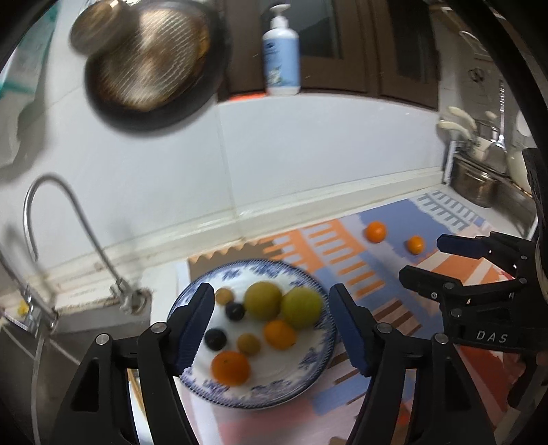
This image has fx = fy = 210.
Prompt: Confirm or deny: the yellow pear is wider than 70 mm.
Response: No

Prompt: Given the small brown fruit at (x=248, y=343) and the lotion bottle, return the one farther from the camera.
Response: lotion bottle

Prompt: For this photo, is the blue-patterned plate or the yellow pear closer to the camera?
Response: blue-patterned plate

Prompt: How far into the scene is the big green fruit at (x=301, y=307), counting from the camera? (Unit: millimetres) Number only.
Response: 216

